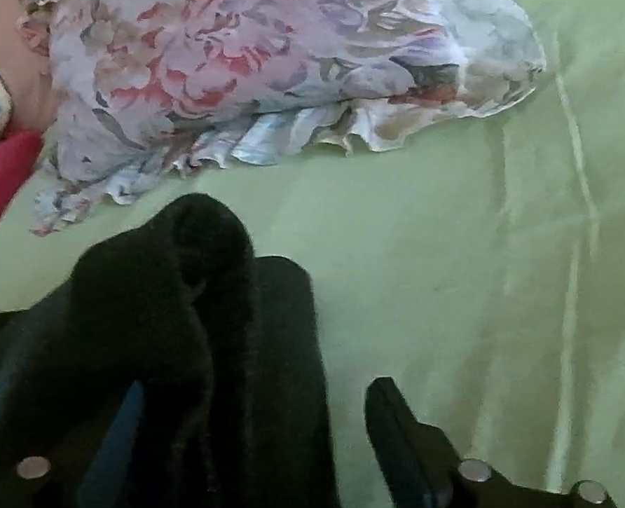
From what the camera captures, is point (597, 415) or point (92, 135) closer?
point (597, 415)

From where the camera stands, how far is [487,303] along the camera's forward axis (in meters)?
0.146

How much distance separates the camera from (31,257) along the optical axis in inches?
12.95

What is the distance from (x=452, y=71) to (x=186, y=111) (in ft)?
0.565

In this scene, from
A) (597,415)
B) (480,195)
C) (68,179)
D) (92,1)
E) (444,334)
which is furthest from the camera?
(68,179)

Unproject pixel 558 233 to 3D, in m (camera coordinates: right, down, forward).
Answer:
(0.095, -0.009, 0.146)

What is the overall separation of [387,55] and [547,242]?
0.456 feet

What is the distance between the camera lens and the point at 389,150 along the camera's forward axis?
21.8cm

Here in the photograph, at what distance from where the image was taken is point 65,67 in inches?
12.64

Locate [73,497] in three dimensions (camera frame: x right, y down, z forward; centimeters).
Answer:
(-4.3, 4.5, 6.1)

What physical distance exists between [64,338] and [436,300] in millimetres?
126

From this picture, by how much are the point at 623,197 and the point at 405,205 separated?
0.323 ft

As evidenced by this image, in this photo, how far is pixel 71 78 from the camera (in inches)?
12.34

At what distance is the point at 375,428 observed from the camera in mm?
102

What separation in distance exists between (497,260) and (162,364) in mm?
124

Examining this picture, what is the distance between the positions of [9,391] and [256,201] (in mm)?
164

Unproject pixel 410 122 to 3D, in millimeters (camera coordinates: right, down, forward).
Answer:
(54, -70, 221)

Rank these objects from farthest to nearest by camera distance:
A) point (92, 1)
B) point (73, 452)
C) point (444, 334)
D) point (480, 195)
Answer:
point (92, 1) → point (480, 195) → point (444, 334) → point (73, 452)

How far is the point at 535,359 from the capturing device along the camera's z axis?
0.123 meters

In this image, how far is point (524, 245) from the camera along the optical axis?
0.151 metres

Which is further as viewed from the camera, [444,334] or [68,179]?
[68,179]

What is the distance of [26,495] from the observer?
0.057 meters
